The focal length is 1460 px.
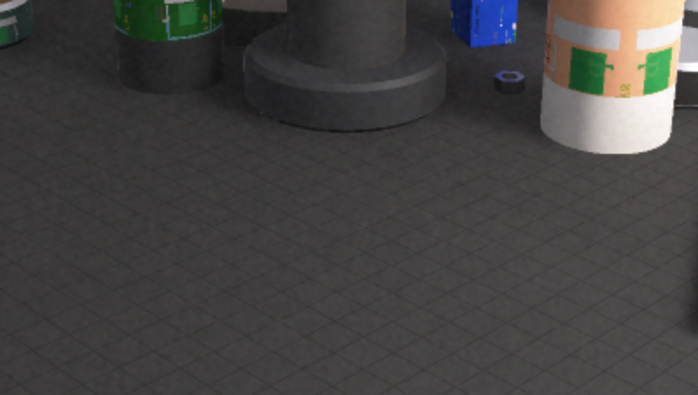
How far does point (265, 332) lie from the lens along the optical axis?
0.746 metres

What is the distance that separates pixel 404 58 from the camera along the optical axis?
99.7 centimetres

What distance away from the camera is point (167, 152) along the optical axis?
0.940 meters

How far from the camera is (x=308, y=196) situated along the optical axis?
88.5 centimetres
